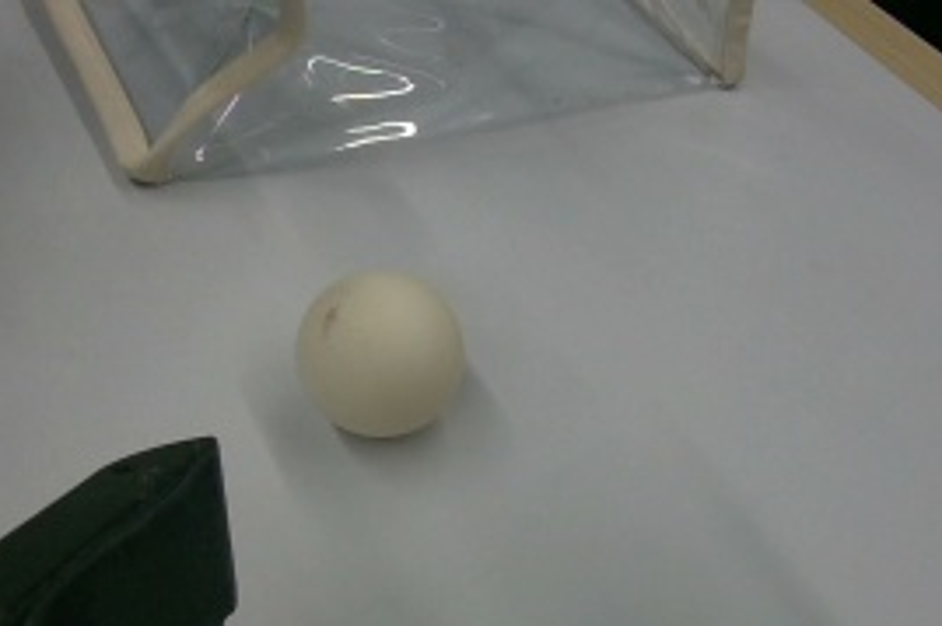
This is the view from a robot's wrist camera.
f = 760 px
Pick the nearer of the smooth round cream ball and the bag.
smooth round cream ball
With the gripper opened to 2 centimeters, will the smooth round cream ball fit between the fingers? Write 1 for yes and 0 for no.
0
